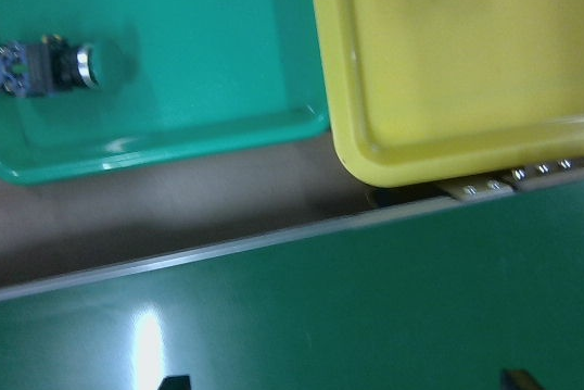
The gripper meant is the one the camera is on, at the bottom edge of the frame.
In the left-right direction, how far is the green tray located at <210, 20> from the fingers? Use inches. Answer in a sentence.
Taken left-right from the claw, the green tray located at <210, 20> is located 3 in to the left.

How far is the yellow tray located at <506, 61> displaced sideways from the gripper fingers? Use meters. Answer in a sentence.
The side offset from the fingertips to the yellow tray located at <506, 61> works out to 0.13 m to the right.

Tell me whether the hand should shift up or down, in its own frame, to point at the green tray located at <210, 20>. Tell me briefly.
It's up.

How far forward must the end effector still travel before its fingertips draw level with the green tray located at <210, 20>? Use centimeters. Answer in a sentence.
Moving straight along its axis, the tool tip reaches the level of the green tray located at <210, 20> after 21 cm.

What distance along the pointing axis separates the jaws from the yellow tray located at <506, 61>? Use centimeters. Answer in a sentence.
Measured along the approach axis, the fingertips are short of the yellow tray located at <506, 61> by 21 cm.

